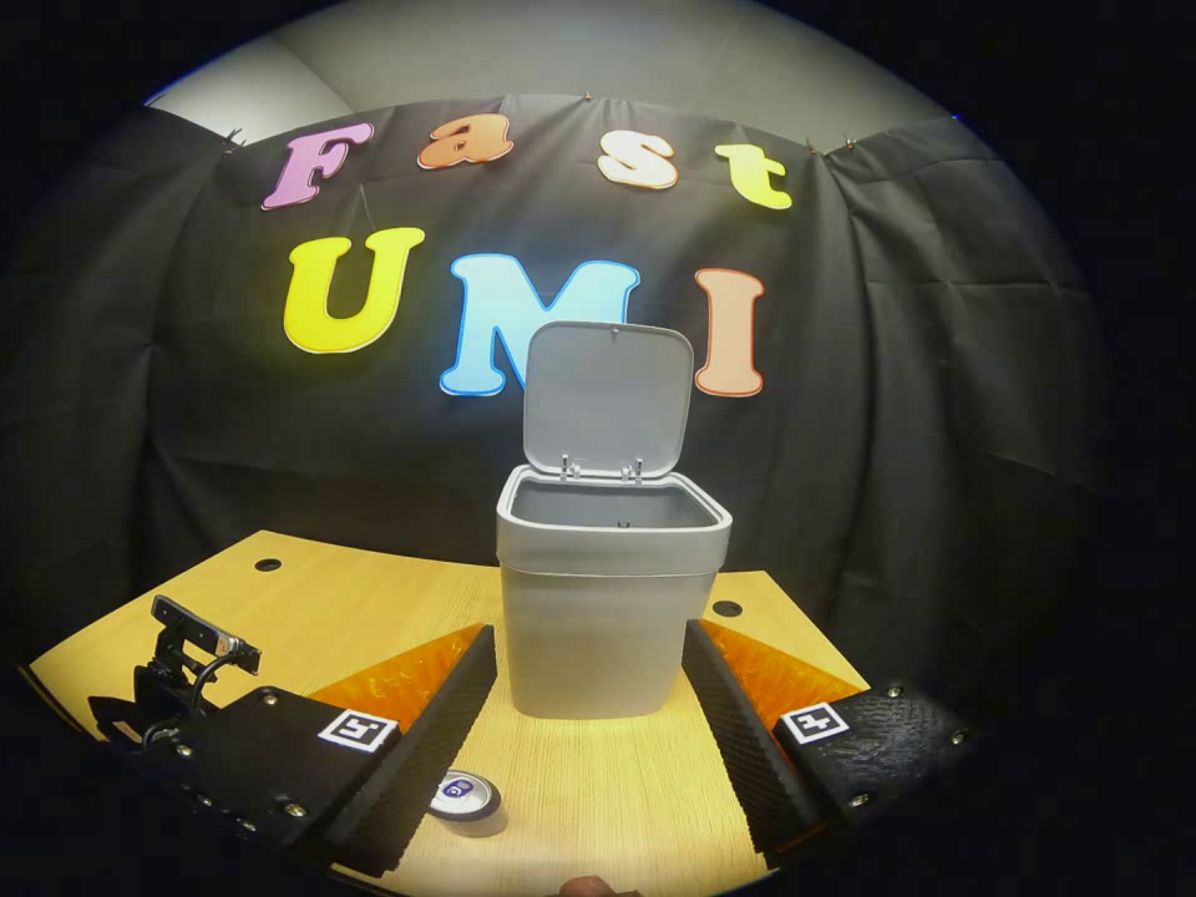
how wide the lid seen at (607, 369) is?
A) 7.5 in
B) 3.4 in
A
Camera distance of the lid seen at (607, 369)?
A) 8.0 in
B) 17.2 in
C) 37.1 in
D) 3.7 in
B
